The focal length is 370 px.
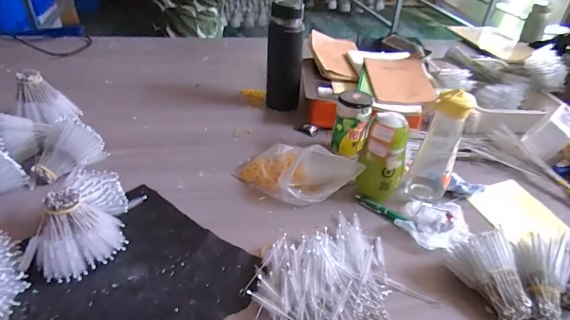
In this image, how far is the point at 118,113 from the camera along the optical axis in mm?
828

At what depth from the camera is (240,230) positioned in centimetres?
57.7

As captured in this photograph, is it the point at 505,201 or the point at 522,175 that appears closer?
the point at 505,201

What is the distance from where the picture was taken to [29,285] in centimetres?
47.8

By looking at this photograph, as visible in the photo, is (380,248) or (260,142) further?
(260,142)

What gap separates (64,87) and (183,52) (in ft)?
1.33

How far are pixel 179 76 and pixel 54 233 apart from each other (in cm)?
77.3

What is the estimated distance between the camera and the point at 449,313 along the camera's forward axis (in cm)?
46.9

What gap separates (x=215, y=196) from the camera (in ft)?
2.10

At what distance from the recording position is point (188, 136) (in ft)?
2.59

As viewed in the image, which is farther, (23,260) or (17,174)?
(17,174)

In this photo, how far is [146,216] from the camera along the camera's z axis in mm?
590

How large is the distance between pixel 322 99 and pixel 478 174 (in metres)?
0.36

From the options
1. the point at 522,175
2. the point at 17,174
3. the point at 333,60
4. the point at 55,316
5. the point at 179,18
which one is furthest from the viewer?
the point at 179,18

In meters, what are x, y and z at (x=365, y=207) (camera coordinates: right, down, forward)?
(0.138, 0.081, 0.625)

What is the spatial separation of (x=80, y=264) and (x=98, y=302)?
0.185 ft

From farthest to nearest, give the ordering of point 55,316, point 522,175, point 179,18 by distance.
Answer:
point 179,18
point 522,175
point 55,316

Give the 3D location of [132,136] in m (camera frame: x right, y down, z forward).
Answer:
(-0.309, -0.048, 0.772)

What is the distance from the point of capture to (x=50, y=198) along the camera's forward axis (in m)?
0.46

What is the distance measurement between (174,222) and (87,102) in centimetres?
42.4

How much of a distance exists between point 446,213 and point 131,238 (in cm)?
48.3

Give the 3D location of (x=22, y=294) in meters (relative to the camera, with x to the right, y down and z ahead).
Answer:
(-0.321, 0.166, 0.466)

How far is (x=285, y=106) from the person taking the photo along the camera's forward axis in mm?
893
